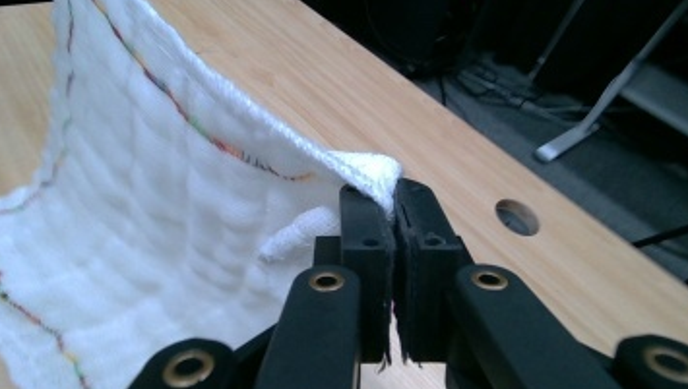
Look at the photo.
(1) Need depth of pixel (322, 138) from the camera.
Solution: 45.5 cm
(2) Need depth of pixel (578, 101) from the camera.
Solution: 209.9 cm
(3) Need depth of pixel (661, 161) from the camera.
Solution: 195.5 cm
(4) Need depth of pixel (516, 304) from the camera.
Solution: 6.3 cm
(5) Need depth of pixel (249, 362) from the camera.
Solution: 6.2 cm
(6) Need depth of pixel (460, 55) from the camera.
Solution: 193.6 cm
